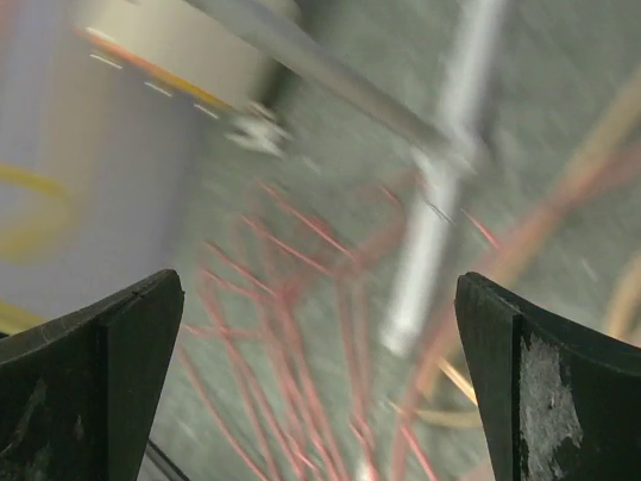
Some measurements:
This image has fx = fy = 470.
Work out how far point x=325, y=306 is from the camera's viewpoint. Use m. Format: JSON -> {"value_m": 0.524}
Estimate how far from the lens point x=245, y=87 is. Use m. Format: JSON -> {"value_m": 0.616}
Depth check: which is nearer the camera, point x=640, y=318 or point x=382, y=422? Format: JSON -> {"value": "point x=640, y=318"}
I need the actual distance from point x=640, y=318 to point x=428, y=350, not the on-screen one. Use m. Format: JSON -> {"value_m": 0.169}
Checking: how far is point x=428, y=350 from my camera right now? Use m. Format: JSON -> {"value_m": 0.418}
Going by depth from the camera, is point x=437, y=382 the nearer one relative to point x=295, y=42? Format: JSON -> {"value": false}
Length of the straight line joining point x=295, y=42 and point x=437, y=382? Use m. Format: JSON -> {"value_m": 0.296}
